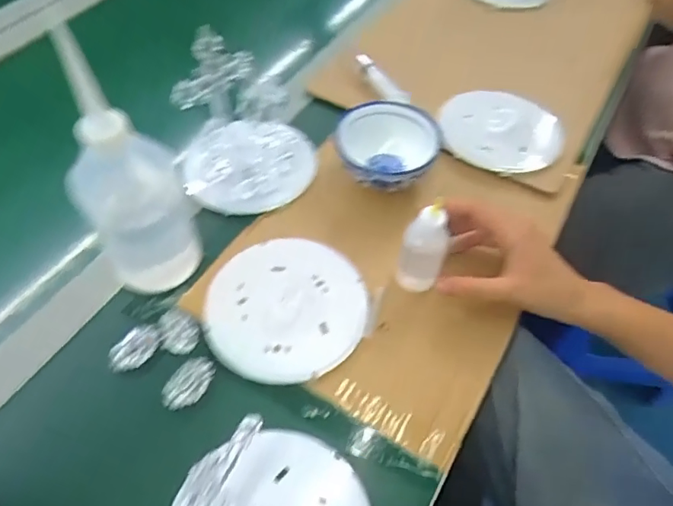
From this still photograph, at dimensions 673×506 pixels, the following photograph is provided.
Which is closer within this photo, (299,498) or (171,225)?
(299,498)

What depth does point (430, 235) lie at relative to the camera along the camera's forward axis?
1.296 ft

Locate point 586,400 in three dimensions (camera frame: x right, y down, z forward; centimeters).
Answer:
(25.8, 15.2, 53.9)

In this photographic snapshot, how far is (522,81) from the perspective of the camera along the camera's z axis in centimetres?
89.5

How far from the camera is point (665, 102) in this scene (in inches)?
29.63

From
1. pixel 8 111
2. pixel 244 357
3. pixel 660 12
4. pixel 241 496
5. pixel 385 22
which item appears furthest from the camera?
pixel 385 22

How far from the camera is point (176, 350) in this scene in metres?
0.401

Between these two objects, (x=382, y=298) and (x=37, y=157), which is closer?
(x=382, y=298)

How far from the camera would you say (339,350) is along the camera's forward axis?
41.0 centimetres

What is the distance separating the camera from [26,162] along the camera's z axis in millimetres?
553

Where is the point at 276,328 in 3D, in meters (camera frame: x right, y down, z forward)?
(-0.048, 0.060, 0.418)

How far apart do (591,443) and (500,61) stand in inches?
24.97

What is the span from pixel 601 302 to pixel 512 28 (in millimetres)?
512

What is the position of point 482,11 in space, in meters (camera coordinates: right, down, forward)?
(0.222, -0.367, 0.796)

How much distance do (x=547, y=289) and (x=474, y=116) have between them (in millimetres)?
240

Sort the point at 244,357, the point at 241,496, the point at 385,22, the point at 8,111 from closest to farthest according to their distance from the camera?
the point at 241,496 → the point at 244,357 → the point at 8,111 → the point at 385,22

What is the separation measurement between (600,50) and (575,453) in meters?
0.637

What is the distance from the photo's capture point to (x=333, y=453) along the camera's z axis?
367 millimetres

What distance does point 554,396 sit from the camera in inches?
21.15

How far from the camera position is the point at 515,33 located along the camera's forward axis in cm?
76.9

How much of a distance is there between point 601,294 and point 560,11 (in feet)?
1.595

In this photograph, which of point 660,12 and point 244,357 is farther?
point 660,12

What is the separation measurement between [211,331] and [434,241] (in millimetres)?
188
